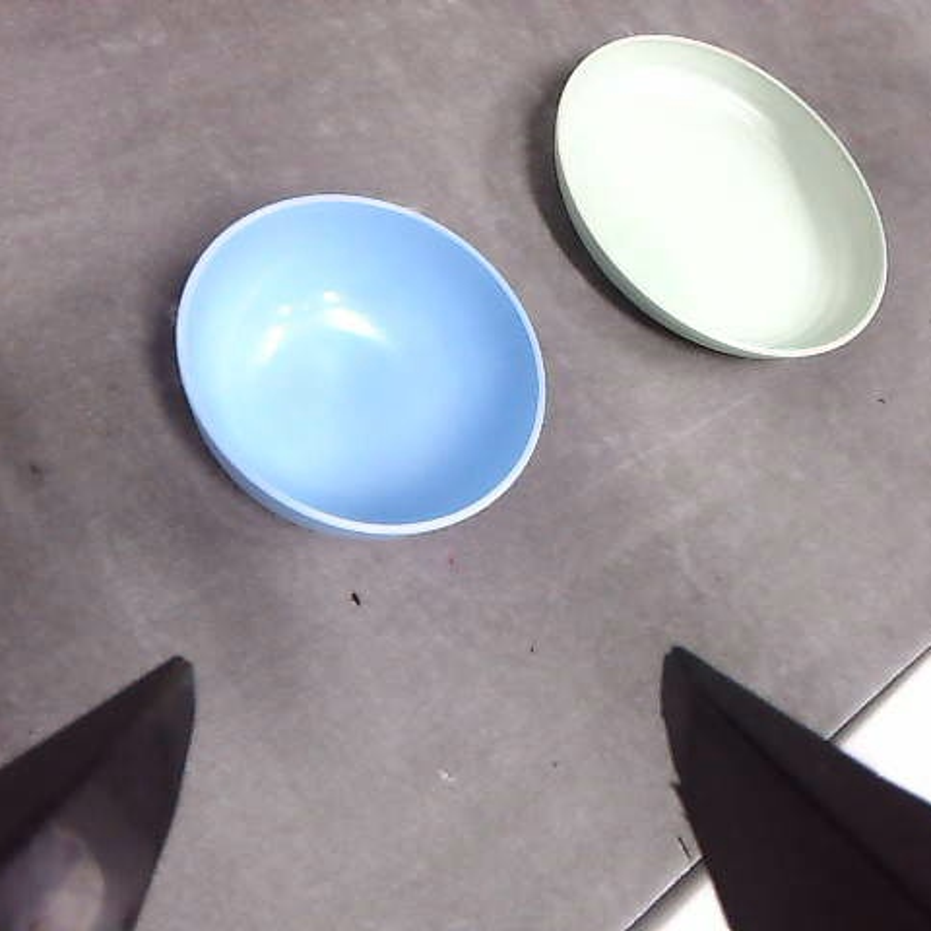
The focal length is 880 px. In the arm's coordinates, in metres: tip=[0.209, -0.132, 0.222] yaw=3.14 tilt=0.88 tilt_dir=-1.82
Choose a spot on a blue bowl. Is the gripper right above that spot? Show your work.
Blue bowl: at (359, 353)
Where the gripper would land: (265, 827)
Offset right in the picture ~ 0.021 m
Offset up in the picture ~ 0.183 m
Picture right, in the arm's axes = (cos(yaw), sin(yaw)) = (cos(3.14), sin(3.14)) = (-1.000, 0.002)
Picture up, in the arm's axes = (-sin(yaw), cos(yaw)) = (-0.002, -1.000)
Move = offset right * picture right + offset up * picture up = 0.021 * (-1.000, 0.002) + 0.183 * (-0.002, -1.000) = (-0.021, -0.183) m
New position = tip + move = (0.209, -0.132) + (-0.021, -0.183) = (0.188, -0.315) m
Length of the move = sqrt((-0.021)**2 + (-0.183)**2) = 0.184 m
Lined up (within 0.02 m)? 0.184 >= 0.02, so no
